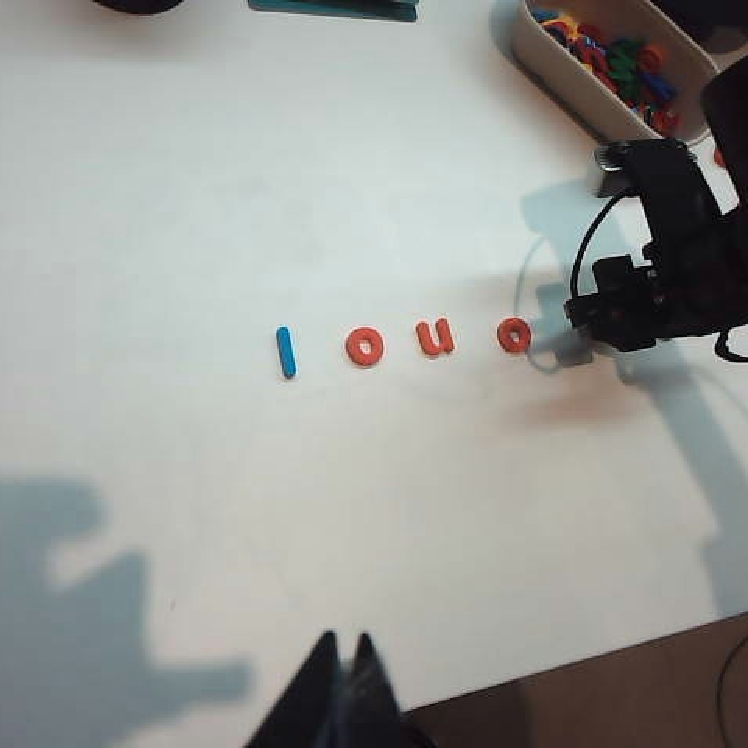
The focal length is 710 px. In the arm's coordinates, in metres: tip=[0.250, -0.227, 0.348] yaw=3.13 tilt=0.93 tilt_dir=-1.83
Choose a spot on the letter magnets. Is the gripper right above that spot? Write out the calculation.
Letter magnets: pixel (376, 348)
Where the gripper would land: (204, 658)
Offset right in the picture ≈ 0.084 m
Offset up in the picture ≈ 0.188 m
Picture right, in the arm's axes = (cos(yaw), sin(yaw)) = (cos(3.13), sin(3.13)) = (-1.000, 0.012)
Picture up, in the arm's axes = (-sin(yaw), cos(yaw)) = (-0.012, -1.000)
Move = offset right × picture right + offset up × picture up = 0.084 × (-1.000, 0.012) + 0.188 × (-0.012, -1.000) = (-0.086, -0.187) m
Target = tip + move = (0.250, -0.227) + (-0.086, -0.187) = (0.164, -0.414) m
Length of the move = √((-0.086)² + (-0.187)²) = 0.206 m
Lined up (within 0.02 m)? 0.206 ≥ 0.02, so no
